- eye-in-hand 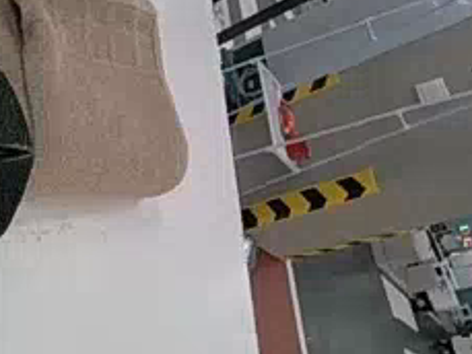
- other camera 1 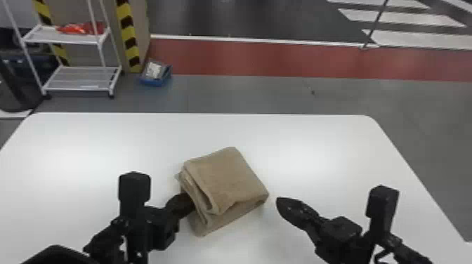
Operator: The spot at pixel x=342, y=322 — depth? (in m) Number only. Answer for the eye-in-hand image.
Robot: 4.01
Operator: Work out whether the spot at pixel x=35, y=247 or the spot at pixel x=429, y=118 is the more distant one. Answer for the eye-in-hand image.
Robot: spot at pixel x=429, y=118
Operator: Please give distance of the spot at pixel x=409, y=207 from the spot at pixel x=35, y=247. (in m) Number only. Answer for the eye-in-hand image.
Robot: 2.40
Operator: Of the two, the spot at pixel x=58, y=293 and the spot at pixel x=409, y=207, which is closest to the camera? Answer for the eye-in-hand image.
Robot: spot at pixel x=58, y=293
